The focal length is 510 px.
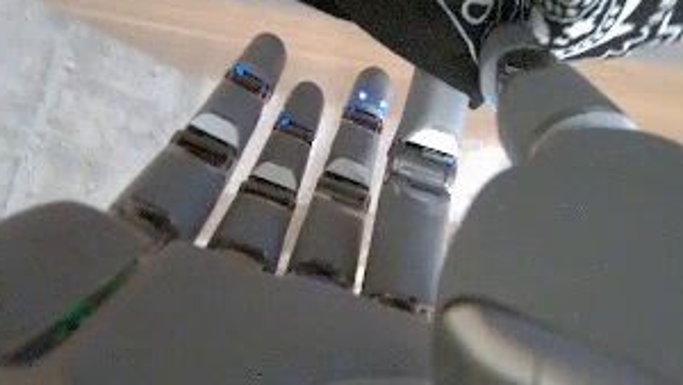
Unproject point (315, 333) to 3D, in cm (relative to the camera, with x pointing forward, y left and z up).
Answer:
(7.0, 0.3, -1.7)

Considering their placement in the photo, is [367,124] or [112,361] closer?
[112,361]

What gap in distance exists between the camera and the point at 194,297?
7.1cm

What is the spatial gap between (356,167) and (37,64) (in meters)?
0.354

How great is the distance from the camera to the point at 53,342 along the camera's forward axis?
0.207 ft

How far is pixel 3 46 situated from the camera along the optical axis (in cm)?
37.0

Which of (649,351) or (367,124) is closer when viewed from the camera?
(649,351)

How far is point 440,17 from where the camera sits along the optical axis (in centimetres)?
11.3

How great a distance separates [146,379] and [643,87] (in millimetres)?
215

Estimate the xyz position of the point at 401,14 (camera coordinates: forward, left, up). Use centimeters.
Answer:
(11.6, -1.5, 3.9)

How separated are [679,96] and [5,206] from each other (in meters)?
0.442

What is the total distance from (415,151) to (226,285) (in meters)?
0.070

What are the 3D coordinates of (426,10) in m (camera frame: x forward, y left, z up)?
(0.113, -0.020, 0.039)

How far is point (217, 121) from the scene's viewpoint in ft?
0.426

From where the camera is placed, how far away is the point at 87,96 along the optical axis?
0.441 metres

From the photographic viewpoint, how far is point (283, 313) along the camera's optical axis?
0.236 ft

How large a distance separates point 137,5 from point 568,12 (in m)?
0.290

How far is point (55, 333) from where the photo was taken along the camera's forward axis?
0.210 feet

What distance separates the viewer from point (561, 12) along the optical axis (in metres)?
0.102
